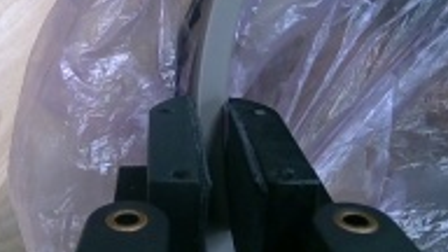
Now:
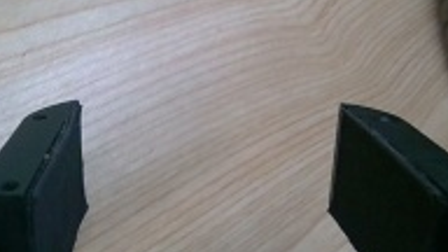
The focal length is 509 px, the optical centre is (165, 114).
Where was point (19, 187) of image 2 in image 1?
on the gripper
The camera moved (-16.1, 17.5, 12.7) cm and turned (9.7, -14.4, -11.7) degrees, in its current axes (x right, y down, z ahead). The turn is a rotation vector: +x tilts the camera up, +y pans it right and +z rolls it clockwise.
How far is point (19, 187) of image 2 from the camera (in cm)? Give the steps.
Match in image 1: it moves with the camera, so can't triangulate
Estimated depth ≈ 7.0 cm
